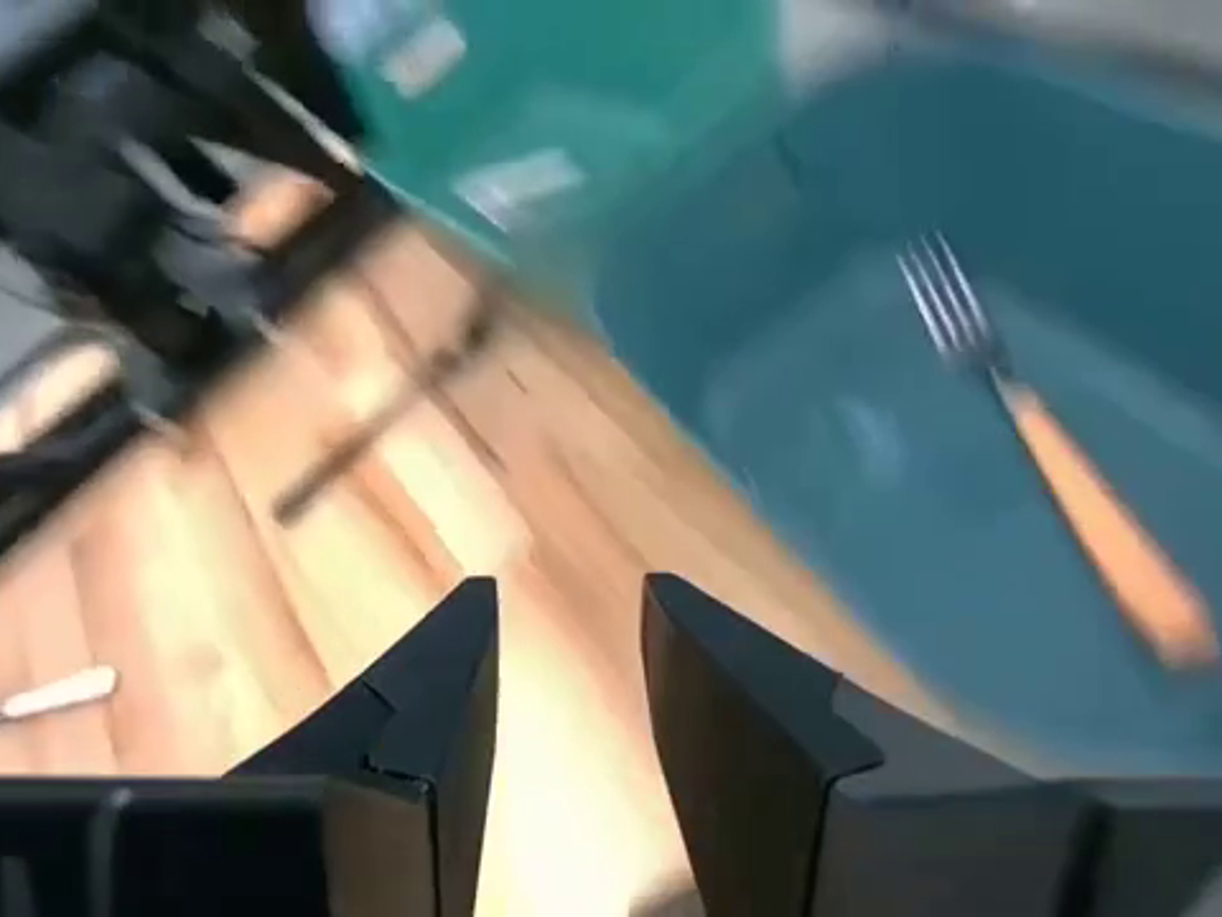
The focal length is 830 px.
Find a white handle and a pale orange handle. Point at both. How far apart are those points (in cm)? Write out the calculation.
White handle: pixel (85, 686), depth ~ 51.2 cm
Pale orange handle: pixel (1159, 599), depth ~ 29.3 cm
Gap across the image ~ 50.3 cm
Depth gap = 51.2 - 29.3 = 21.9 cm
Straight-line distance = sqrt(gap across the image**2 + depth gap**2) = sqrt(50.3**2 + 21.9**2) = 54.9 cm
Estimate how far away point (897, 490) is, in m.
0.360
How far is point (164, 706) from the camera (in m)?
0.479
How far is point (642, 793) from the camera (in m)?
0.342
